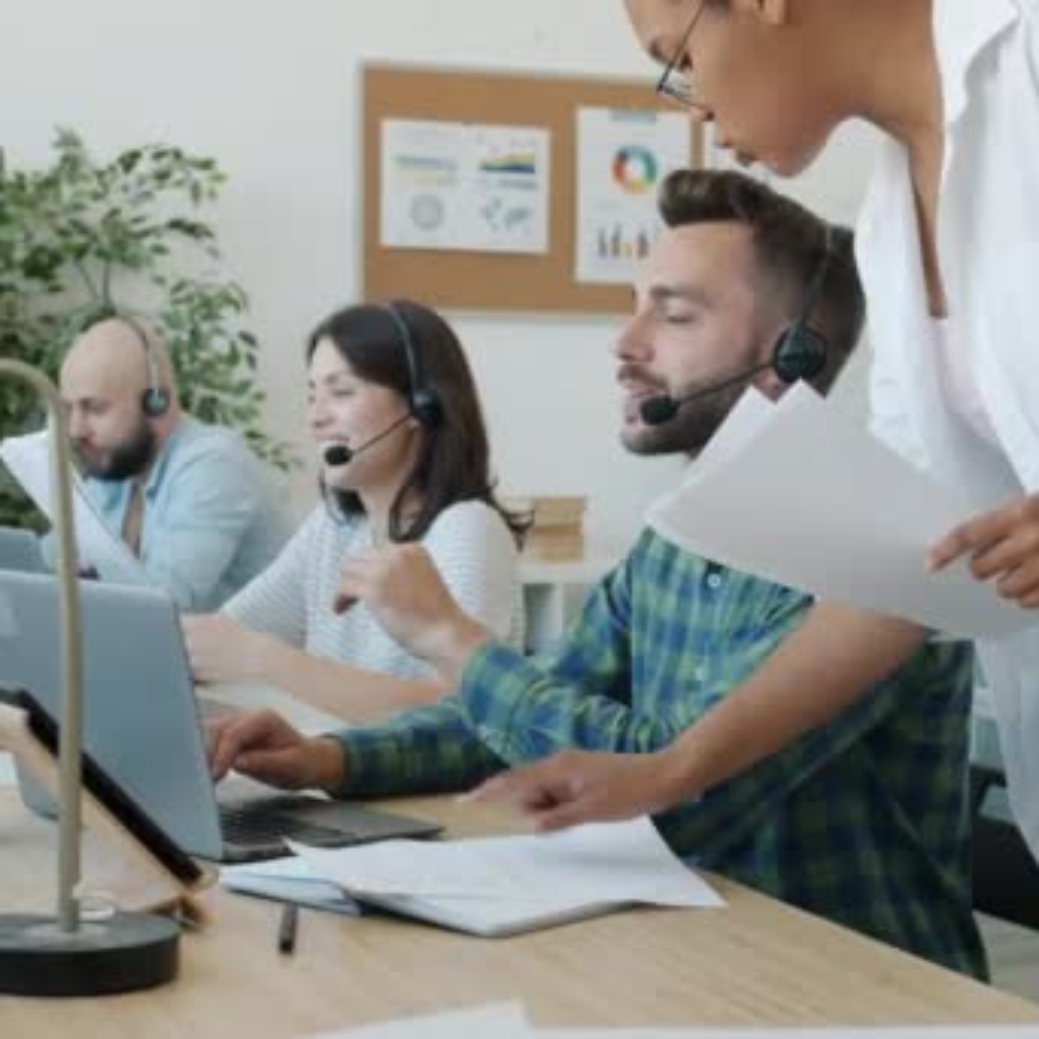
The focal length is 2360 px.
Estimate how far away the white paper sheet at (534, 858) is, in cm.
162.7
